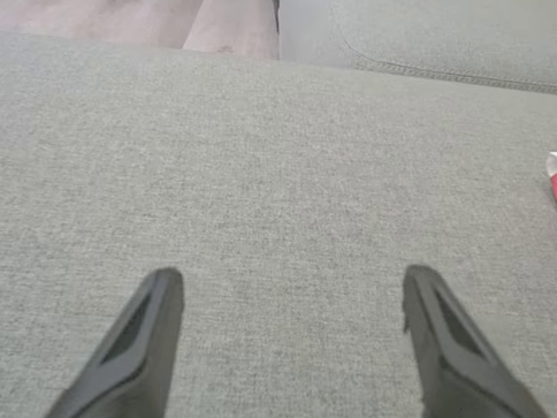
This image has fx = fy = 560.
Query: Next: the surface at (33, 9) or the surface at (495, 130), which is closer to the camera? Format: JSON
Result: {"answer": "surface at (495, 130)"}
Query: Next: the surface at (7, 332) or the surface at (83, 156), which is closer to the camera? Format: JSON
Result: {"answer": "surface at (7, 332)"}
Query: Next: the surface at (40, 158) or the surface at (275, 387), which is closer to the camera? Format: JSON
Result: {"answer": "surface at (275, 387)"}
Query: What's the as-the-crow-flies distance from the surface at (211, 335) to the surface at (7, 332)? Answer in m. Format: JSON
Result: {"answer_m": 0.065}
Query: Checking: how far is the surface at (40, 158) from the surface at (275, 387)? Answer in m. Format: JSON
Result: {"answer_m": 0.159}
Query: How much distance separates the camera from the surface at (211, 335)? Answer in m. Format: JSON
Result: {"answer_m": 0.187}
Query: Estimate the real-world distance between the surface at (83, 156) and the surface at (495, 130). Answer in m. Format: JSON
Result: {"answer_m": 0.241}
